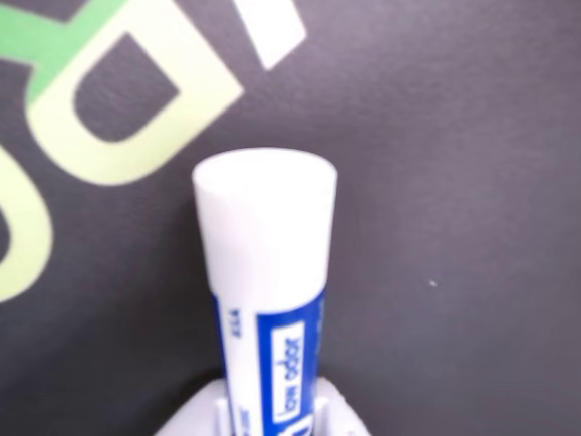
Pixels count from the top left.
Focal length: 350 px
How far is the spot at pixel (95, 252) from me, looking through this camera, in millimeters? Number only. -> 68
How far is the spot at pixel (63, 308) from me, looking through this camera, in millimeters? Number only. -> 72
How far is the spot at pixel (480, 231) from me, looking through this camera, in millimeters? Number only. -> 72
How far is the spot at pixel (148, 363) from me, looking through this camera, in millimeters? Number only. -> 80
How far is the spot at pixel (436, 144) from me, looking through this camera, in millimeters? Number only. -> 64
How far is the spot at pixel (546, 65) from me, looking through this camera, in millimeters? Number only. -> 60
